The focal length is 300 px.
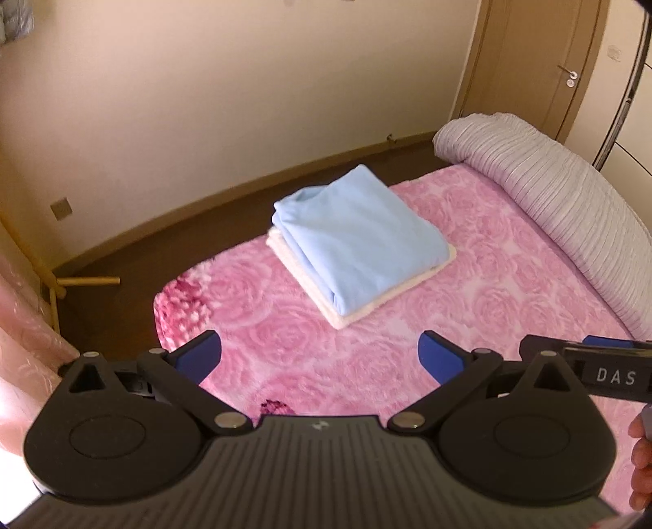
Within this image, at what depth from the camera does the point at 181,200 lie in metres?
1.213

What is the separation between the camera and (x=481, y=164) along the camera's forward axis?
2.523 feet

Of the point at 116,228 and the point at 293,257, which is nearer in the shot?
the point at 293,257

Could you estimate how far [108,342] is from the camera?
3.101 ft

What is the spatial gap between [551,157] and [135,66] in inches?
52.77

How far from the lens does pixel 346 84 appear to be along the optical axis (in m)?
1.220

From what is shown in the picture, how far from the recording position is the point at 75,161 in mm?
781

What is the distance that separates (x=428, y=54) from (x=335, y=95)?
0.626 meters

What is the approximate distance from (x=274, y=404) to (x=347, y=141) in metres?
1.408

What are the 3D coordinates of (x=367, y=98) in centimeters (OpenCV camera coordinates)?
(23.8, -81.2, 133.8)

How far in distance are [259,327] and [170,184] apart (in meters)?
0.952

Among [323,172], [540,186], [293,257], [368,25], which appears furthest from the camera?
[323,172]

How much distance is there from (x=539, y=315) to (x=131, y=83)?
1313 millimetres

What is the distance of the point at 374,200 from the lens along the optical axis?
1.754ft

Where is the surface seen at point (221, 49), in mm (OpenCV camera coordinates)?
(-342, -747, 834)

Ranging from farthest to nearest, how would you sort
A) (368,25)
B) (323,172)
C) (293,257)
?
(323,172) > (368,25) > (293,257)

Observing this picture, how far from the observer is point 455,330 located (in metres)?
0.477

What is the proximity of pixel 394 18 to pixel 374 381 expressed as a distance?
146.6 cm

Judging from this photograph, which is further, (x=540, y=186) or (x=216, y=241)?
(x=216, y=241)

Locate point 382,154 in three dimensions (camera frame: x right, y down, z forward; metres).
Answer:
(0.373, -0.642, 1.702)

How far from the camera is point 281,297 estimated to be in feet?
1.612

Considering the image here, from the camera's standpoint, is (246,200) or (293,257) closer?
(293,257)

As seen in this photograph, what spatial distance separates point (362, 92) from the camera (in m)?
1.297
